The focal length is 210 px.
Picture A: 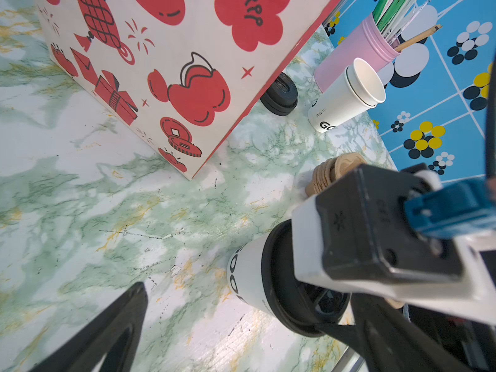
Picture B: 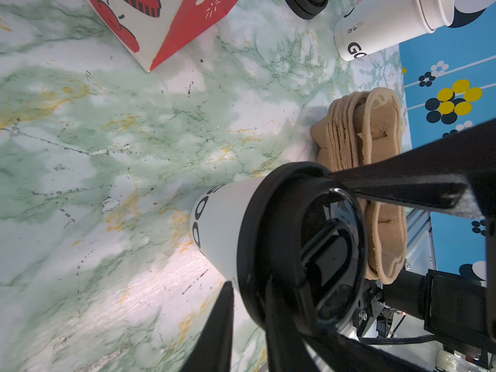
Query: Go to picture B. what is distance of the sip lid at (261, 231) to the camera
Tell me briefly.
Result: Close to 0.097 meters.
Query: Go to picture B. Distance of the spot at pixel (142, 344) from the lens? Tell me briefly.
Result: About 0.169 meters from the camera.
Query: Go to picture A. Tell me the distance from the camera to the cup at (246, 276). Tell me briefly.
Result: About 0.205 meters from the camera.
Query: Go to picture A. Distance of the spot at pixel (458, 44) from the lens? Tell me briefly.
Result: Its depth is about 0.479 meters.
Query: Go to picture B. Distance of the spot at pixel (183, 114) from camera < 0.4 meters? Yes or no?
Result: yes
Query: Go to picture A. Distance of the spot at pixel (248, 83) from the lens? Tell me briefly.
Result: About 0.137 meters.
